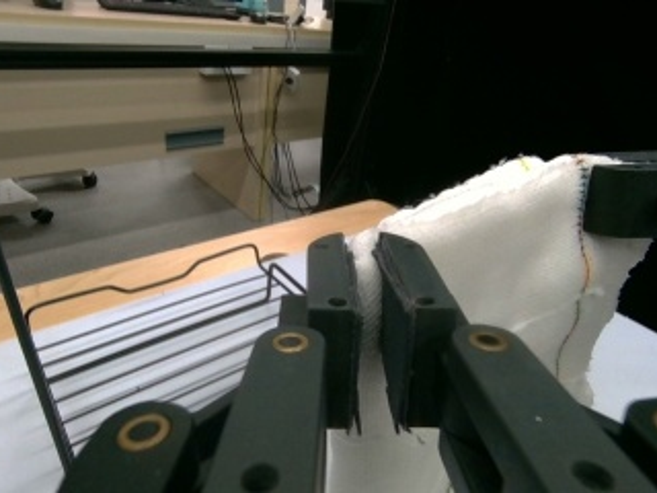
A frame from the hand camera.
Seen from the camera, pixel (339,107) lies at a depth of 1496 millimetres.
The depth of the cloth seen at (495,255) is 135 millimetres.
From the look of it, pixel (430,220) is 114 millimetres from the camera.
From the lens, pixel (148,383) is about 326 millimetres away.
Pixel (37,165) sits 1228 millimetres from the camera.
Pixel (146,173) is more remote from the camera than pixel (323,325) by 1995 millimetres.
The depth of pixel (216,337) is 376 millimetres.
